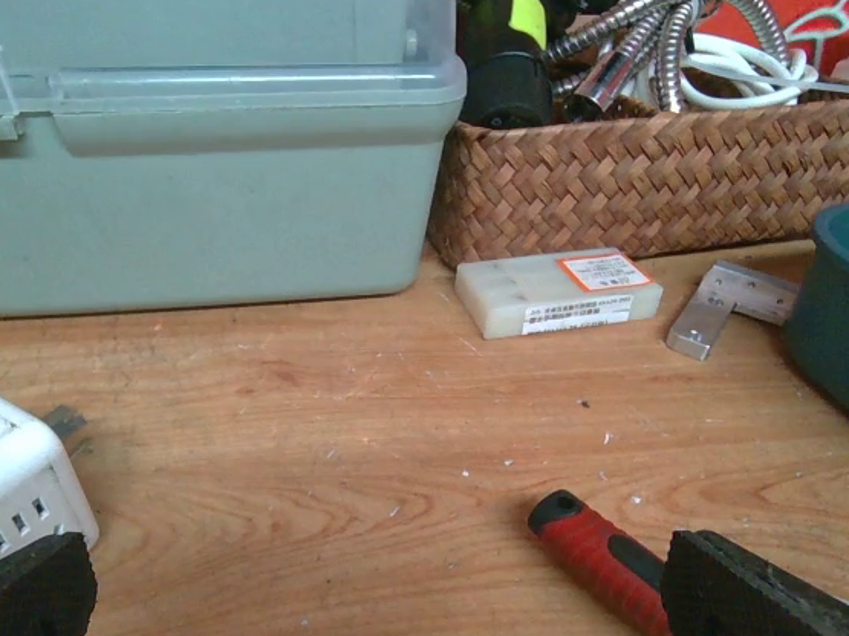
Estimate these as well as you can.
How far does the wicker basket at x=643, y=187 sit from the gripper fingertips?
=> 0.297 m
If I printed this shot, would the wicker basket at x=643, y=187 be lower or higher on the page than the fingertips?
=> higher
